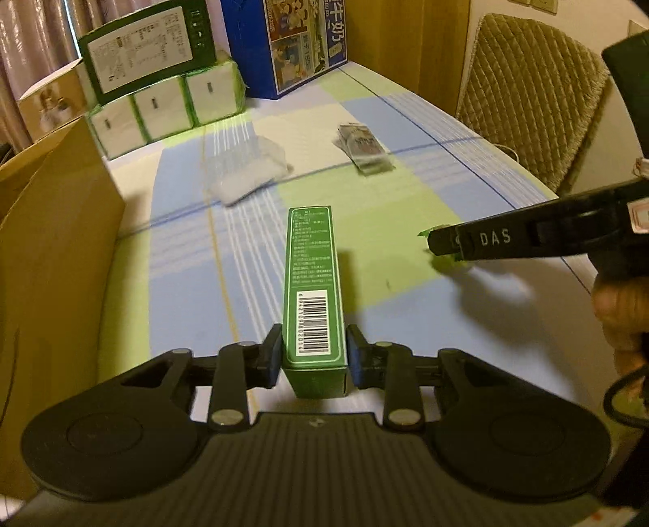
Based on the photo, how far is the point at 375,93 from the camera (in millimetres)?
481

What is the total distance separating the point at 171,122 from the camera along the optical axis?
0.416 metres

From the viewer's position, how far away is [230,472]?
0.142 ft

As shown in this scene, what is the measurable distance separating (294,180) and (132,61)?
32.5 cm

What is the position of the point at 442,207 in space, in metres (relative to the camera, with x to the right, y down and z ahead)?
(0.126, -0.050, 0.284)

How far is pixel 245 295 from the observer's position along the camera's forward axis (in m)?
0.232

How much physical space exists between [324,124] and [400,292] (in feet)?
0.951

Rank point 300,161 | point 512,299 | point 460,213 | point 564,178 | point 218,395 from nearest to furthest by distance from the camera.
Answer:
point 218,395, point 512,299, point 460,213, point 300,161, point 564,178

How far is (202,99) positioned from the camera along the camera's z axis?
1.340ft

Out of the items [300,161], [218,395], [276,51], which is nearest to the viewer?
[218,395]

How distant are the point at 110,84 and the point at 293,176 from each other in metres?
0.337

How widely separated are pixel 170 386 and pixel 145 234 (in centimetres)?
26.7

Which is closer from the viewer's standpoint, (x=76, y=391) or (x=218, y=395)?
(x=218, y=395)

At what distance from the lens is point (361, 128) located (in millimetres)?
348

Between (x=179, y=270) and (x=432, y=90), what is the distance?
37.35 inches

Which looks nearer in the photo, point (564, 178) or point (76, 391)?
point (76, 391)

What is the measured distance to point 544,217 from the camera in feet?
0.299

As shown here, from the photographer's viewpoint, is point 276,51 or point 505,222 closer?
point 505,222

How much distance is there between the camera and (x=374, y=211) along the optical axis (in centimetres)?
28.5

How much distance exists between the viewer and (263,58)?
42.3 centimetres

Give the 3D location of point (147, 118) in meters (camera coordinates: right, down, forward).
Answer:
(-0.270, -0.220, 0.391)

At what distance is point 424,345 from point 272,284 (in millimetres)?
124

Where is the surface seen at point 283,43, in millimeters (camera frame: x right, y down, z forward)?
(-57, -367, 425)
